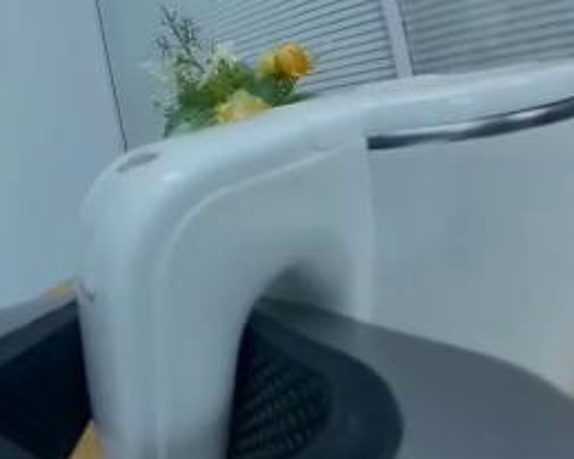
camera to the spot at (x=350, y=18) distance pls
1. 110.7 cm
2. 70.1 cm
2
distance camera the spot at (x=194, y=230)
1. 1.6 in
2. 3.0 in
2
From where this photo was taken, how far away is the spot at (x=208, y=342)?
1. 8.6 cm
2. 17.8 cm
1
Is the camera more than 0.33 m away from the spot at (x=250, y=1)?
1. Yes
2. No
1
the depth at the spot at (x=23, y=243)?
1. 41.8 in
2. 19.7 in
1
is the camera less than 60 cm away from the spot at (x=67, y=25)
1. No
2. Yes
1
